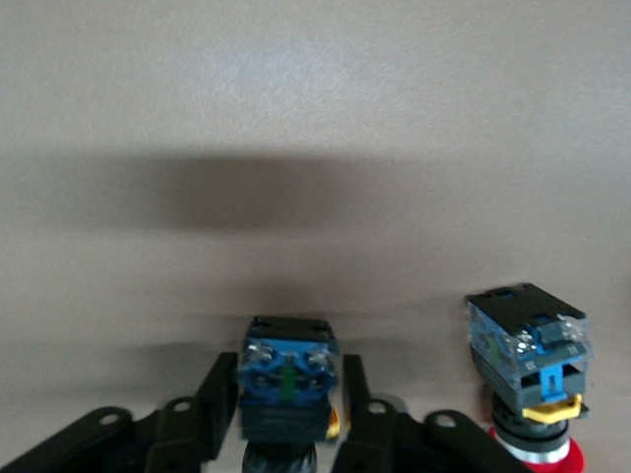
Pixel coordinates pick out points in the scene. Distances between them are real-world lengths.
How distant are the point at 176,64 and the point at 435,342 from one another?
15.5 centimetres

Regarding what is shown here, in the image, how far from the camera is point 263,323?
0.154m

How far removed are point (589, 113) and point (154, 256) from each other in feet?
0.606

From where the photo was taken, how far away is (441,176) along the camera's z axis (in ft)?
0.507

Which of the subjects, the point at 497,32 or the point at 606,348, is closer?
the point at 497,32

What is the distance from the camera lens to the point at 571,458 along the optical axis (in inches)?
6.34

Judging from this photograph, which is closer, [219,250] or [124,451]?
[124,451]

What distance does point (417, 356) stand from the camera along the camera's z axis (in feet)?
0.570

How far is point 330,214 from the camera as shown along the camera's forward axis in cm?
15.5

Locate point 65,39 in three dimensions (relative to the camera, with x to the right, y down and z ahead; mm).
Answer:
(-86, -68, 132)

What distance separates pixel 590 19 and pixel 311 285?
0.490 feet

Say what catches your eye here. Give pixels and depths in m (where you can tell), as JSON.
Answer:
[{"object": "reddish cap", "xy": [572, 461]}, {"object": "button", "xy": [288, 379], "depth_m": 0.137}]

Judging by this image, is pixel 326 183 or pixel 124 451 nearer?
pixel 124 451

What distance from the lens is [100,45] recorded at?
0.133 meters

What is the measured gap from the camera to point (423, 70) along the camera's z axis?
0.144 metres

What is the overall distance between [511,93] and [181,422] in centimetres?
16.4

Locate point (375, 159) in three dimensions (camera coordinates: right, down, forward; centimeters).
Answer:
(2.4, -3.0, 15.1)

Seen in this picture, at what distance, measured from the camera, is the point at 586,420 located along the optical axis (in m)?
0.193
